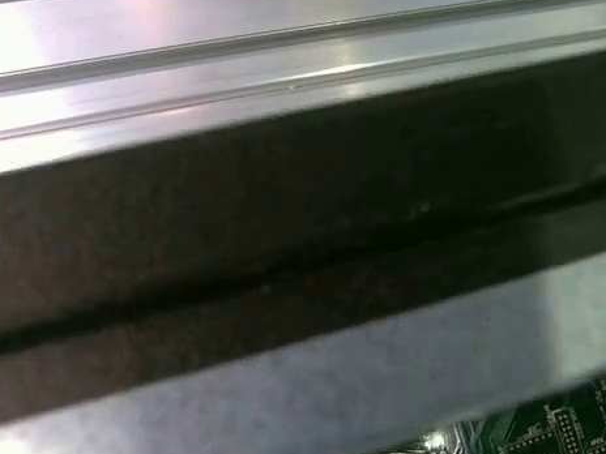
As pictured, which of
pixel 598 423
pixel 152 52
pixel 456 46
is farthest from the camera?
pixel 456 46

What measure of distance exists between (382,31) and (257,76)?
0.060 metres

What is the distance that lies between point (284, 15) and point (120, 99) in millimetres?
78

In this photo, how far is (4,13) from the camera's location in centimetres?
20.2

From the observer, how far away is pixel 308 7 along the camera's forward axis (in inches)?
8.90

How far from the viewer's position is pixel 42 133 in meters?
0.196

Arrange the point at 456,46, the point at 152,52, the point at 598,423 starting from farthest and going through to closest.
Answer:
1. the point at 456,46
2. the point at 152,52
3. the point at 598,423

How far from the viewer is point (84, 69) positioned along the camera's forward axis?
0.204 metres

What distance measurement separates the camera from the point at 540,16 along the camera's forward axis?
244 mm

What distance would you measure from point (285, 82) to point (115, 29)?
0.073 m

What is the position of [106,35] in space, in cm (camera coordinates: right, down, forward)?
(-8.0, -7.8, 20.8)

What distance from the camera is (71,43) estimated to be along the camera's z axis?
0.672ft

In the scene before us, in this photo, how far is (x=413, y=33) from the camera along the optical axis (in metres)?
0.232

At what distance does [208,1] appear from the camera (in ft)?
0.717

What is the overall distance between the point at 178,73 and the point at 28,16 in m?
0.064

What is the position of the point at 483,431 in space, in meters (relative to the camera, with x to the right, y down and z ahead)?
(0.063, 0.071, 0.180)

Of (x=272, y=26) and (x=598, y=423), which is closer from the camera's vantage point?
(x=598, y=423)

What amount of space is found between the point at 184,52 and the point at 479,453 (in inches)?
7.46

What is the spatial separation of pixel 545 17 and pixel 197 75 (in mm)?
162

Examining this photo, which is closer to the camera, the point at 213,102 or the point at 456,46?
the point at 213,102

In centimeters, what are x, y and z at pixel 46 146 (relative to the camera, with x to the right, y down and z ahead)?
(-9.9, -3.1, 19.5)

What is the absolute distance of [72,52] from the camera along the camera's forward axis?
204 mm
